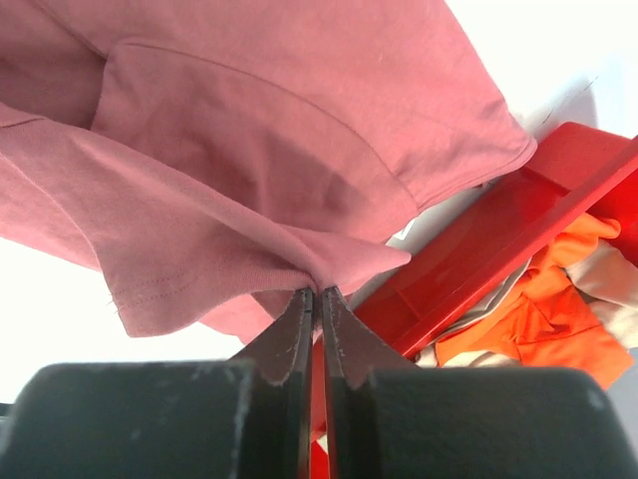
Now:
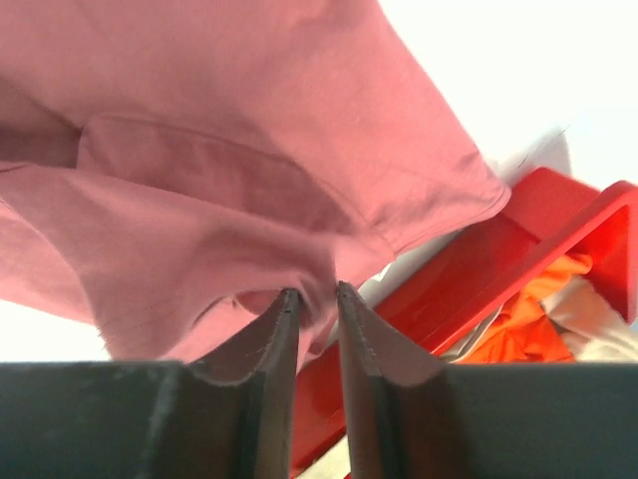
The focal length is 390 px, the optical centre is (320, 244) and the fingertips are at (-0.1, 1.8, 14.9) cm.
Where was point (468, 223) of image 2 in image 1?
[493, 175]
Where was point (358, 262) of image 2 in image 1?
[381, 217]
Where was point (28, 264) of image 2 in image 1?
[49, 210]
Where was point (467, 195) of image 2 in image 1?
[491, 145]
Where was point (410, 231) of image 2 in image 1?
[434, 181]
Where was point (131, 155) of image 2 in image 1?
[156, 83]
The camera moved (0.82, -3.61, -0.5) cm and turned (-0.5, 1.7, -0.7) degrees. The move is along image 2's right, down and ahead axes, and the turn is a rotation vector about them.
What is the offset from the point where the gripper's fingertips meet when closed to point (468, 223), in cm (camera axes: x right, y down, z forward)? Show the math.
Match in image 1: (493, 175)
Lens distortion: small
Without the rotation = (493, 175) rotated by (0.5, -1.7, 0.7) degrees = (480, 174)
Parallax in y = 174 − 223 = -49 px
Pixels from centre = 174 − 244 = -70 px
Depth = (focal length × move down − pixels from centre × move ahead) ÷ parallax = (390 × (-3.61) − (-70) × (-0.5)) ÷ (-49) = (-1407.9 − 35) ÷ (-49) = -1442.9 ÷ (-49) = 29.4 cm
Right of the camera = (x − centre x) × depth ÷ focal length = (468 − 320) × 29.4 ÷ 390 = 11.2 cm
Down from the camera = (y − centre y) × depth ÷ focal length = (223 − 244) × 29.4 ÷ 390 = -1.6 cm
From the fingertips = (right, down, depth) − fingertips = (11.2, -1.6, 29.4) − (-0.1, 1.8, 14.9) = (11.3, -3.4, 14.5) cm
Between the fingers? no
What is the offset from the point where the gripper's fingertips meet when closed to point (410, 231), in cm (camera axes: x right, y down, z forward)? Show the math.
Match in image 1: (434, 181)
Lens distortion: small
Without the rotation = (434, 181) rotated by (0.5, -1.7, 0.7) degrees = (422, 179)
Parallax in y = 179 − 231 = -52 px
Pixels from centre = 179 − 244 = -65 px
Depth = (focal length × move down − pixels from centre × move ahead) ÷ parallax = (390 × (-3.61) − (-65) × (-0.5)) ÷ (-52) = (-1407.9 − 32.5) ÷ (-52) = -1440.4 ÷ (-52) = 27.7 cm
Right of the camera = (x − centre x) × depth ÷ focal length = (410 − 320) × 27.7 ÷ 390 = 6.4 cm
Down from the camera = (y − centre y) × depth ÷ focal length = (231 − 244) × 27.7 ÷ 390 = -0.9 cm
From the fingertips = (right, down, depth) − fingertips = (6.4, -0.9, 27.7) − (-0.1, 1.8, 14.9) = (6.5, -2.7, 12.8) cm
Between the fingers? no
